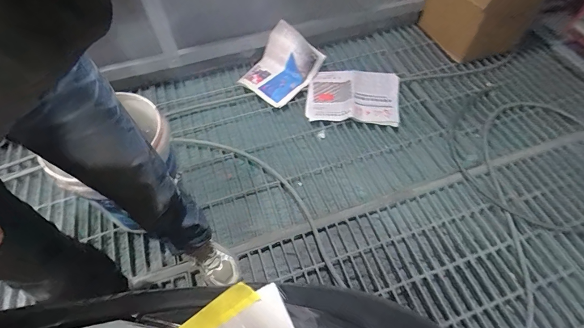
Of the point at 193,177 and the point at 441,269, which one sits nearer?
the point at 441,269

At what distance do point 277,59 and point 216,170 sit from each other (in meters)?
0.616

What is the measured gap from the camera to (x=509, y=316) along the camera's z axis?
900 millimetres

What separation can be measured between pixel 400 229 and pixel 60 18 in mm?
1039

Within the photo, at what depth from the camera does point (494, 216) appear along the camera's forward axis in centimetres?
106.7

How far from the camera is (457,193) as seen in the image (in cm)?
111.8

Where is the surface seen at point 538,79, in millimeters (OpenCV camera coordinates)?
(1049, -361, 1351)

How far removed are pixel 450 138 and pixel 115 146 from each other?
1.169m

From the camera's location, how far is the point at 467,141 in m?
1.249

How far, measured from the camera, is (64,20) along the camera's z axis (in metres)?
0.244

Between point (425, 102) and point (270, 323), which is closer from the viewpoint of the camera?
point (270, 323)

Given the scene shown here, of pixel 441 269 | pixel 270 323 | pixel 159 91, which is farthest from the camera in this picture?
pixel 159 91

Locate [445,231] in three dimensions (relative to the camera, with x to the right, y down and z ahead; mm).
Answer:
(511, 224, 1057)

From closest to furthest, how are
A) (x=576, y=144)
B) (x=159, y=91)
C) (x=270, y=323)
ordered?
1. (x=270, y=323)
2. (x=576, y=144)
3. (x=159, y=91)

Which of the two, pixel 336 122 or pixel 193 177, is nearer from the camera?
pixel 193 177

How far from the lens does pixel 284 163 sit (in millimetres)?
1243

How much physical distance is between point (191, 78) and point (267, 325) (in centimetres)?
148.5

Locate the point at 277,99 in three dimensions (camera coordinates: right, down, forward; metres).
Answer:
(-0.067, -0.288, 1.411)

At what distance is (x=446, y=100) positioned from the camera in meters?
1.393

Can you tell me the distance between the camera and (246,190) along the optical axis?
1172 mm

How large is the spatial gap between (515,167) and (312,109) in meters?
0.819

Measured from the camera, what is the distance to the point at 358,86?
4.578 ft

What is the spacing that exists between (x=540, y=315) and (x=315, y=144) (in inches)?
35.42
